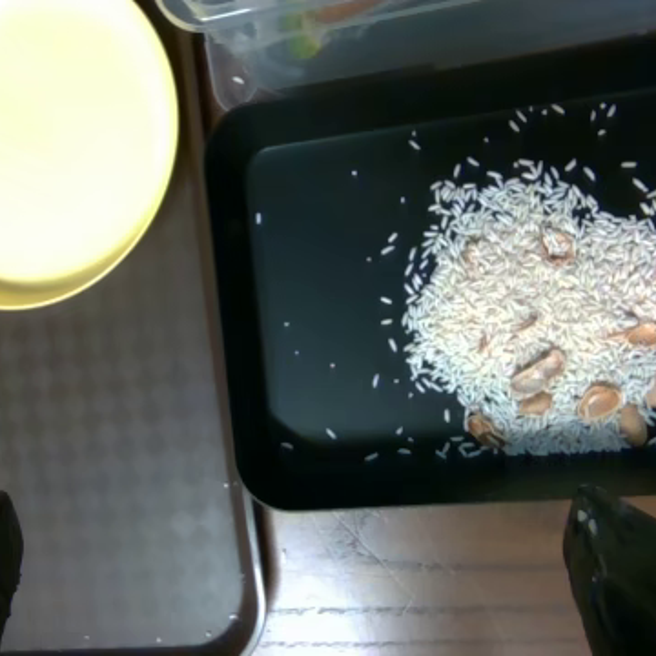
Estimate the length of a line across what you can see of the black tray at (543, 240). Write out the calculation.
Real size ≈ 19.1 cm
Edges: (535, 57), (556, 496)
Size in the image = sqrt((556 - 535)^2 + (496 - 57)^2) = 440 px
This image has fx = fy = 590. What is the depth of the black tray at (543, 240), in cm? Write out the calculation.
Distance = focal length * real size / size in the image = 590 * 19.1 / 440 = 25.6 cm
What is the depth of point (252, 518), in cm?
30.8
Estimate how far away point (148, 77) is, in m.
0.31
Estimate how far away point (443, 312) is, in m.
0.29
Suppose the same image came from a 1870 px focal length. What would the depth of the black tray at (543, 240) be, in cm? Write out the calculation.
Distance = focal length * real size / size in the image = 1870 * 19.1 / 440 = 81.2 cm
